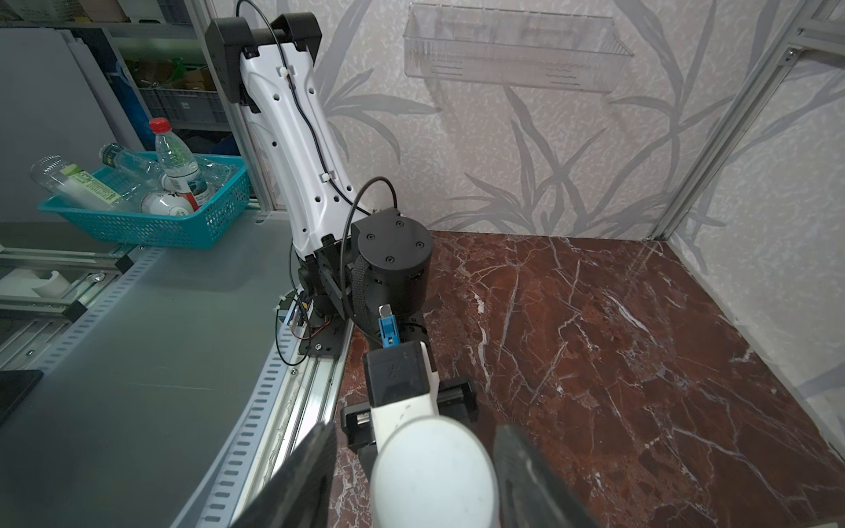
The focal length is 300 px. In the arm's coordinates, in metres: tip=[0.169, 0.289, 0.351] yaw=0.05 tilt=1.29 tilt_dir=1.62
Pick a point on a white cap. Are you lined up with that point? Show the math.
White cap: at (433, 470)
Going straight down, the gripper lands at: (414, 436)
Error right in the picture ≈ 0.006 m
Error up in the picture ≈ -0.009 m
Picture right, in the arm's axes = (cos(yaw), sin(yaw)) = (cos(0.05), sin(0.05)) = (0.999, 0.050)
Picture up, in the arm's axes = (-sin(yaw), cos(yaw)) = (-0.050, 0.999)
Move = error right × picture right + error up × picture up = 0.006 × (0.999, 0.050) + (-0.009) × (-0.050, 0.999) = (0.006, -0.009) m
Goal = tip + move = (0.169, 0.289) + (0.006, -0.009) = (0.175, 0.280) m
Distance to move = √(0.006² + (-0.009)²) = 0.011 m
Lined up (within 0.02 m)? 0.011 < 0.02, so yes
